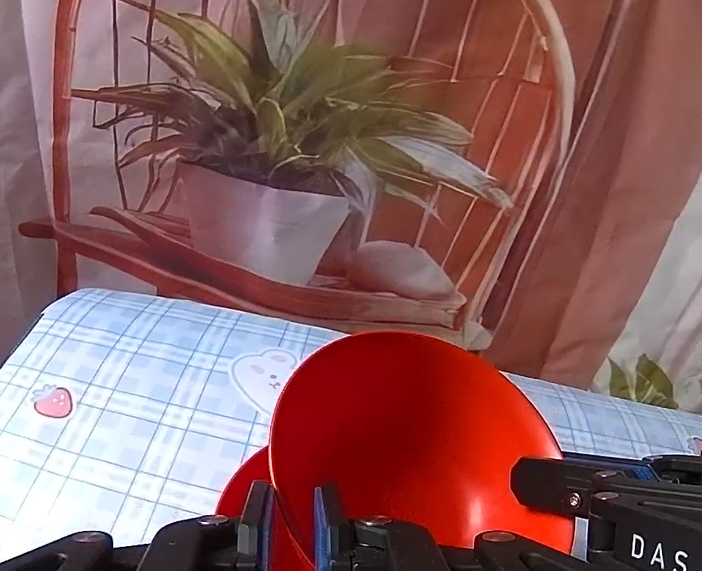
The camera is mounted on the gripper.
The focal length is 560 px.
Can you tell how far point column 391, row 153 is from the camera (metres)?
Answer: 0.384
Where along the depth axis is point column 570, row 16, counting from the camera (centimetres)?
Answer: 31.3
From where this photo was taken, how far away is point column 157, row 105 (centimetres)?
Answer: 39.0
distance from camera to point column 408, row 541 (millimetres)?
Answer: 92
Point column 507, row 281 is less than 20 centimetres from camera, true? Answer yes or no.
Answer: No.
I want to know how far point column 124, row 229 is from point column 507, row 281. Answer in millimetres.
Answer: 321
